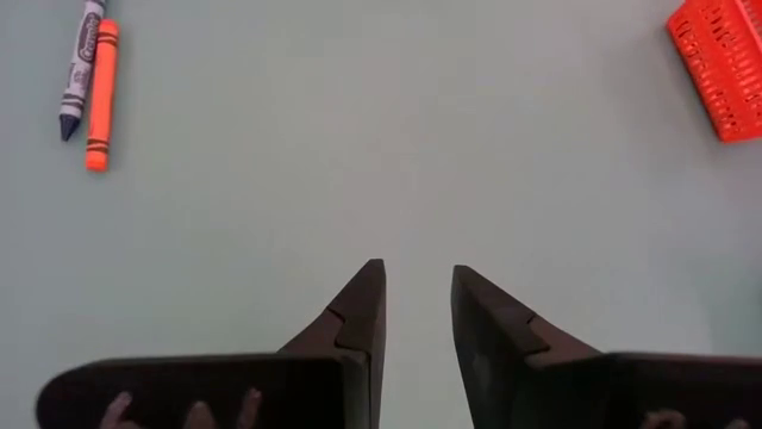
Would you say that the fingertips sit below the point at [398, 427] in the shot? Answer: No.
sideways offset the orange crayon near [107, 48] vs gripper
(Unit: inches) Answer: Roughly 6.2 in left.
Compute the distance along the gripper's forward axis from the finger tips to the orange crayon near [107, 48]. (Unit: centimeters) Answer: Roughly 12.3 cm ahead of the tips.
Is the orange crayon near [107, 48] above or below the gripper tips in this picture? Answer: In the picture, the orange crayon near [107, 48] is above the gripper tips.
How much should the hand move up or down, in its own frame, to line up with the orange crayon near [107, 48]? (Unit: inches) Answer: Move the gripper 2.7 in up.
